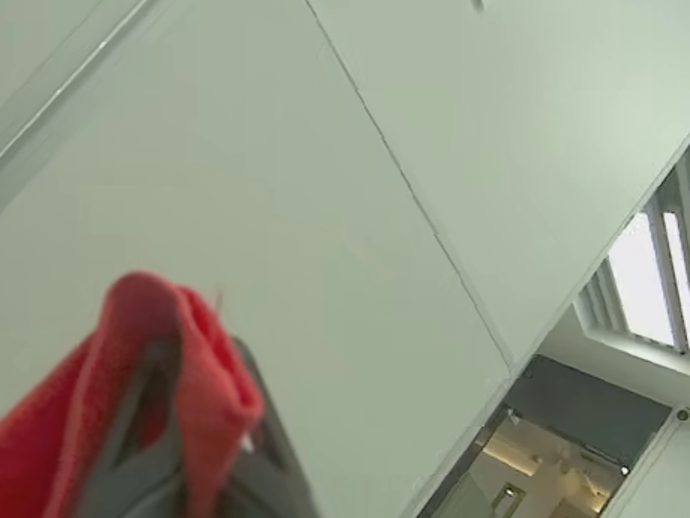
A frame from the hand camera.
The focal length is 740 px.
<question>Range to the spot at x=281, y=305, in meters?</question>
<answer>1.058 meters</answer>
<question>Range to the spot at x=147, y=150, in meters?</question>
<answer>0.830 meters</answer>
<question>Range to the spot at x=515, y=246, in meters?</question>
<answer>1.422 meters</answer>
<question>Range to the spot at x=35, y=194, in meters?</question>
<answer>0.741 meters</answer>
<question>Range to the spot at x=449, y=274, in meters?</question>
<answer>1.323 meters</answer>
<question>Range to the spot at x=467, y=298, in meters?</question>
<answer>1.363 meters</answer>
